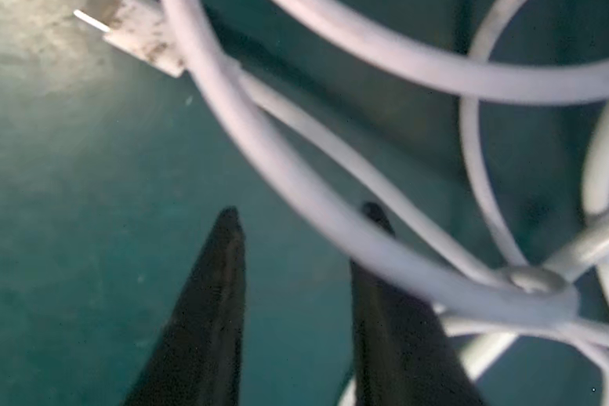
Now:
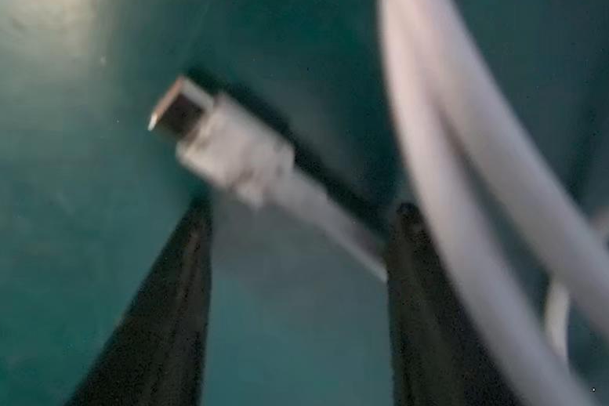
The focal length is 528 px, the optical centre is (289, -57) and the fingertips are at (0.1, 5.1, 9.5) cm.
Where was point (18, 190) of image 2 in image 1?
out of view
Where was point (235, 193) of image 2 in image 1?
[154, 63]
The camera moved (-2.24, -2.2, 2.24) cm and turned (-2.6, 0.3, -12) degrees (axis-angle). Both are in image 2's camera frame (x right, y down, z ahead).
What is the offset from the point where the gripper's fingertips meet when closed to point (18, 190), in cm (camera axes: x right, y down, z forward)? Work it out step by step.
In image 1: out of view, so can't triangulate
Estimated depth: about 9.0 cm
Right of the camera: about -4.6 cm
Down from the camera: about 4.0 cm
Offset = (right, down, depth) - fingertips = (-4.6, 4.0, 9.0) - (0.1, 5.1, 9.5) = (-4.7, -1.1, -0.5) cm
Between the fingers? maybe
